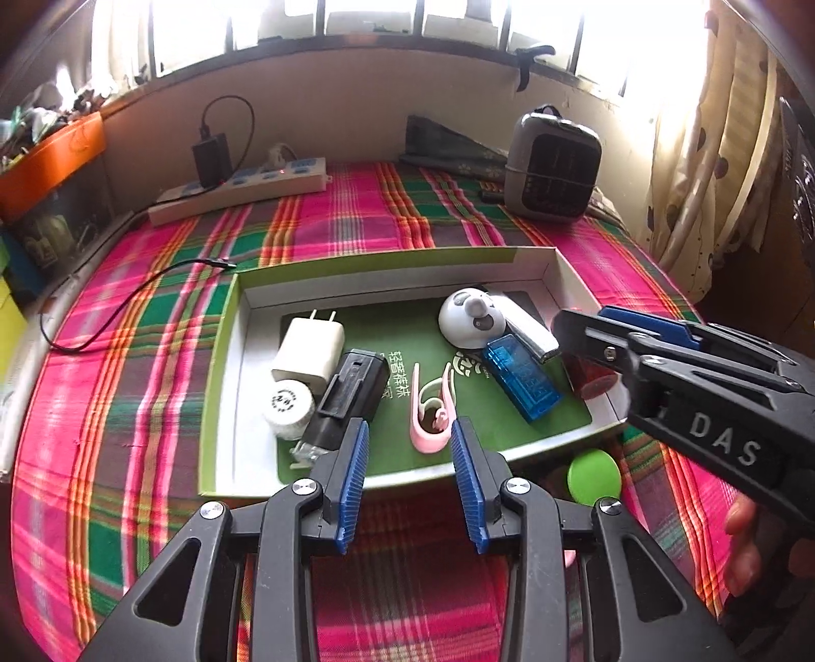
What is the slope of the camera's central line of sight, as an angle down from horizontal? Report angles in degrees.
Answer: 48
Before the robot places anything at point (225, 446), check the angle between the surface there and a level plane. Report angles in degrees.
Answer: 87
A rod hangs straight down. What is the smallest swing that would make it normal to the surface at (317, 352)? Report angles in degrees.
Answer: 1
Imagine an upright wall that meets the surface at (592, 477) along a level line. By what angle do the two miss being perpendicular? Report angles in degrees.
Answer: 1
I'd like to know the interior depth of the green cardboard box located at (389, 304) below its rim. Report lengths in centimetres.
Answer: 3.3
